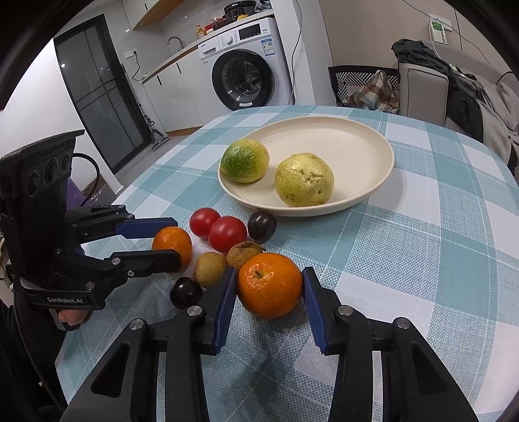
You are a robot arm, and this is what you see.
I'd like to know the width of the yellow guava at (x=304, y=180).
The true width of the yellow guava at (x=304, y=180) is 48 mm.
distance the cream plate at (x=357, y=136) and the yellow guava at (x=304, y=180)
The Euclidean distance from the cream plate at (x=357, y=136) to the yellow guava at (x=304, y=180) measures 146 mm.
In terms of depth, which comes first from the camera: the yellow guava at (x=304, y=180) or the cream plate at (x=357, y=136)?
Out of the yellow guava at (x=304, y=180) and the cream plate at (x=357, y=136), closest to the camera is the yellow guava.
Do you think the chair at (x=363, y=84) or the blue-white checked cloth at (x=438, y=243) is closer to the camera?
Out of the chair at (x=363, y=84) and the blue-white checked cloth at (x=438, y=243), closest to the camera is the blue-white checked cloth.
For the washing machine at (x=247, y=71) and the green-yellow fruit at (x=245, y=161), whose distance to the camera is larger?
Between the washing machine at (x=247, y=71) and the green-yellow fruit at (x=245, y=161), the more distant from the lens is the washing machine.
